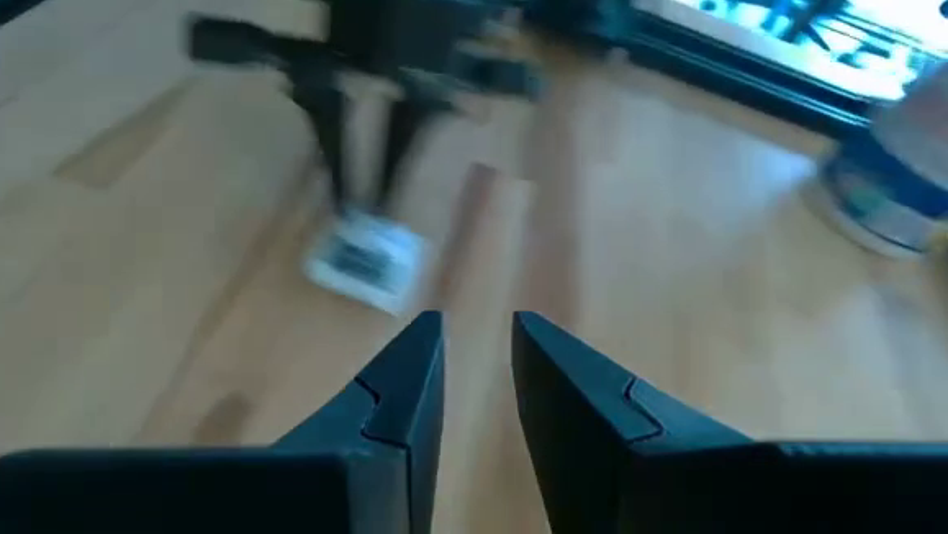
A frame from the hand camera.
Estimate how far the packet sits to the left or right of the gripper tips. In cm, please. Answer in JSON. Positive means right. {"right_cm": -4.7}
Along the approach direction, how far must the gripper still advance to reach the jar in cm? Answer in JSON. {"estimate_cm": 27.9}
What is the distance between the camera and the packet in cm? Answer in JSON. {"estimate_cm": 29.5}
